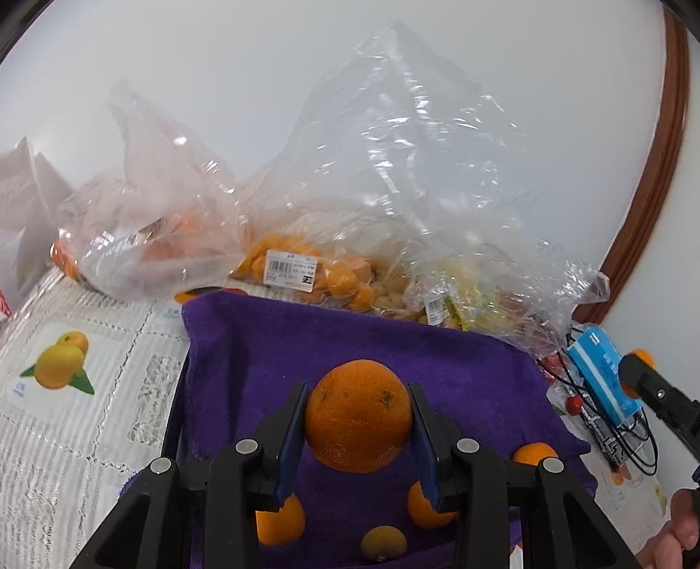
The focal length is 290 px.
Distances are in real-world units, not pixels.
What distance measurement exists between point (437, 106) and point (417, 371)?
0.822 feet

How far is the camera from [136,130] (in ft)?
0.494

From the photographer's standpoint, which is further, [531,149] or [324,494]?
[531,149]

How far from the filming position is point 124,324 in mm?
205

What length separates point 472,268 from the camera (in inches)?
10.92

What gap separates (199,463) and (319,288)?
0.243m

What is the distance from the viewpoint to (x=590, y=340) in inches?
12.89

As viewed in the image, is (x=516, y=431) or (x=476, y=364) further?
(x=476, y=364)

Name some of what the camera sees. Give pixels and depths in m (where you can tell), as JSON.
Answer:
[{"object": "purple towel", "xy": [361, 348], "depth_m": 0.265}, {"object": "fruit-print tablecloth", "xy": [65, 414]}, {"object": "orange", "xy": [281, 518], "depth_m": 0.108}]

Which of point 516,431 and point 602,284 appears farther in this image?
point 516,431

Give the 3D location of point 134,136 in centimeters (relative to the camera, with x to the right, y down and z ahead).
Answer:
(-15.8, -11.5, 15.3)

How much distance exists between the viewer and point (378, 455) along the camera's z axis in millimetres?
85

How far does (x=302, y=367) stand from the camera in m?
0.233

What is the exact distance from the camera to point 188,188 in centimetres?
17.8

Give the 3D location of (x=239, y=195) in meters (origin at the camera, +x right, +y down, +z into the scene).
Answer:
(-0.077, -0.064, 0.189)

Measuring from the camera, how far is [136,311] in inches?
8.75

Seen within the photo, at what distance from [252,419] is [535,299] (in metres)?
0.300

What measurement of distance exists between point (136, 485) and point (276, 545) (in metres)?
0.113
